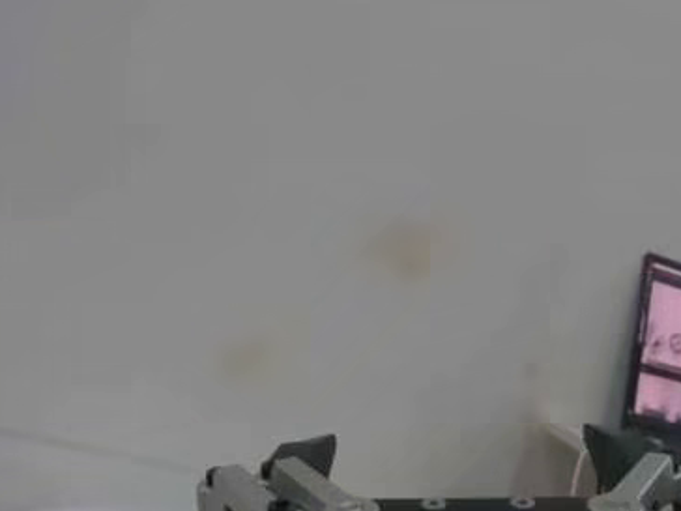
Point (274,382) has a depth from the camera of 755 millimetres.
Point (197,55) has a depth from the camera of 768 millimetres.
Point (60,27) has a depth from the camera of 765 millimetres.
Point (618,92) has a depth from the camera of 821 millimetres.
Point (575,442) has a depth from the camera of 685 millimetres.
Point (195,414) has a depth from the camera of 744 millimetres.
